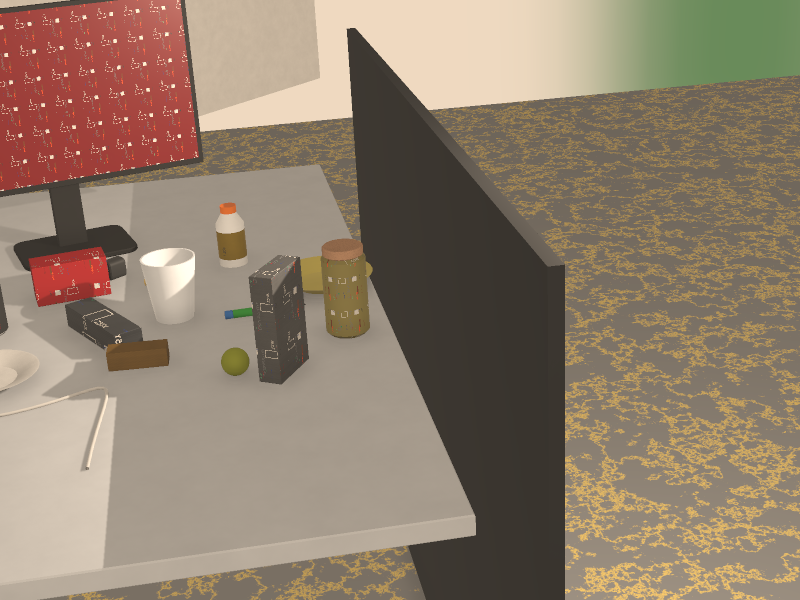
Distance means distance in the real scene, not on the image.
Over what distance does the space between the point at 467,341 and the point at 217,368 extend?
0.387 metres

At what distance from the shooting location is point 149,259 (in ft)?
6.708

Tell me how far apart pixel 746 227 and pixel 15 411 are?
3.461m

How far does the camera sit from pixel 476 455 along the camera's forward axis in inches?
72.99

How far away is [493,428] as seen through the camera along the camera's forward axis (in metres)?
1.709

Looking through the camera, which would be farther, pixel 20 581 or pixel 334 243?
pixel 334 243

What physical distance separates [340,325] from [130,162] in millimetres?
712

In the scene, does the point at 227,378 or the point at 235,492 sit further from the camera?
the point at 227,378

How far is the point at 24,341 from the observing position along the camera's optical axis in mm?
1997

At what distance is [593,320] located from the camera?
3894mm

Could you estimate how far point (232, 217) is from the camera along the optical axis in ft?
7.353

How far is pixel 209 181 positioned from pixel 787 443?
160.4cm

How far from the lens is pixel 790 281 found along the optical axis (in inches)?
161.79

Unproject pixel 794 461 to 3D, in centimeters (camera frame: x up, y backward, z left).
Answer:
(-40.4, -303.0, -98.7)

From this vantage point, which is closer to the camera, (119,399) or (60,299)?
(119,399)

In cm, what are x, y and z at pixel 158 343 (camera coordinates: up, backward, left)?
(-6.8, -188.8, 37.6)

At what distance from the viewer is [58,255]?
7.103 ft
